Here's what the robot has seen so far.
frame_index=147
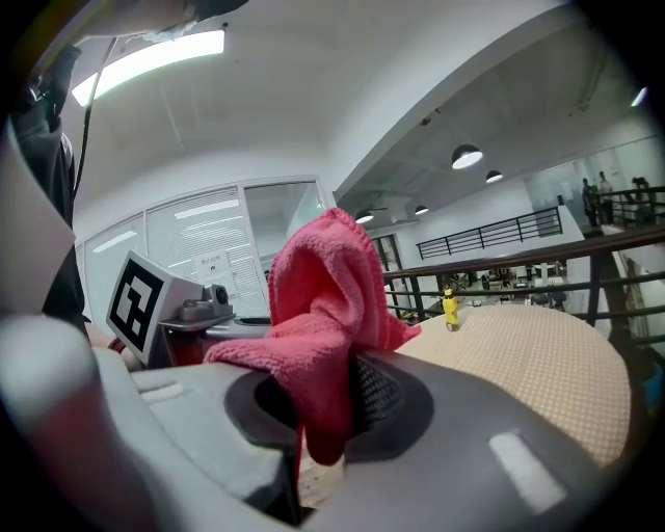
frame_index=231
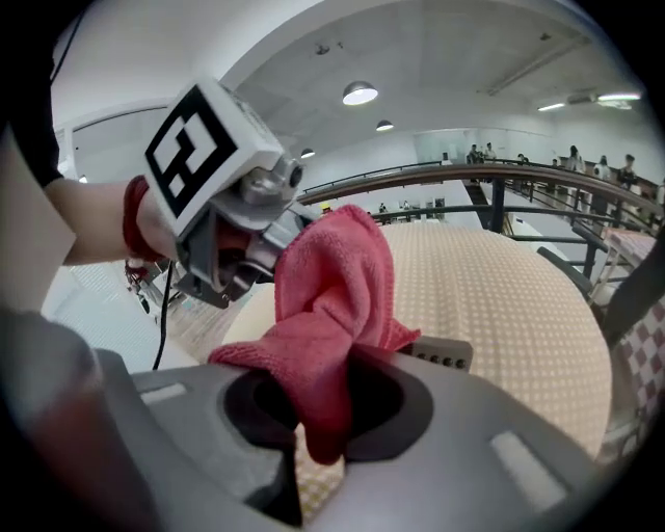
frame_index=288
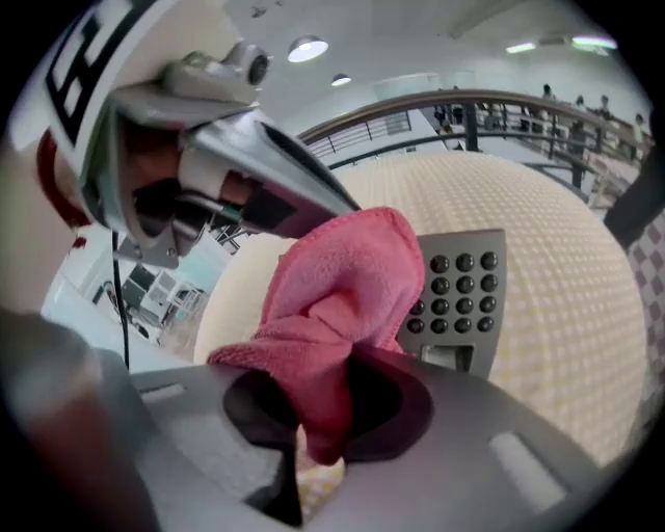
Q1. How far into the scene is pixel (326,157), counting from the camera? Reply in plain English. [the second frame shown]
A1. The scene depth at pixel (326,157) is 6.54 meters.

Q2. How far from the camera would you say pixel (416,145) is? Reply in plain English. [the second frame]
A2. Pixel (416,145) appears at a camera distance of 5.20 meters.

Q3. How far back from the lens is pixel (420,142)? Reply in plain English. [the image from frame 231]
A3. Pixel (420,142) is at a depth of 5.07 meters.

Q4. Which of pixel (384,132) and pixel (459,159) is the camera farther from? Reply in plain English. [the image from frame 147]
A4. Between pixel (384,132) and pixel (459,159), the more distant from the lens is pixel (459,159).

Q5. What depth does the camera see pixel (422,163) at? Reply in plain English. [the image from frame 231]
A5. Pixel (422,163) has a depth from the camera of 5.55 meters.

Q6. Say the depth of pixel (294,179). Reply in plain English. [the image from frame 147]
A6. Seen from the camera, pixel (294,179) lies at a depth of 1.92 meters.

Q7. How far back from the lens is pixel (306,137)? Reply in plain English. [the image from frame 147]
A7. The estimated depth of pixel (306,137) from the camera is 2.07 meters.

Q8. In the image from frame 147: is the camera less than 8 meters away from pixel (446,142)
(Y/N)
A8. Y.

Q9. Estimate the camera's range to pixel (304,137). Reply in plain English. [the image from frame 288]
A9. Seen from the camera, pixel (304,137) lies at a depth of 0.69 meters.

